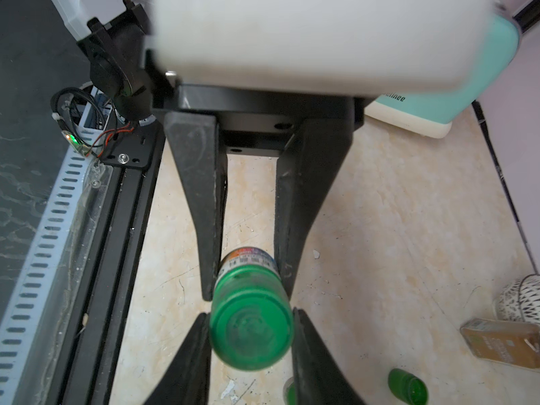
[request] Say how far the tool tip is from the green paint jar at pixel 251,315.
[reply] approximately 0.012 metres
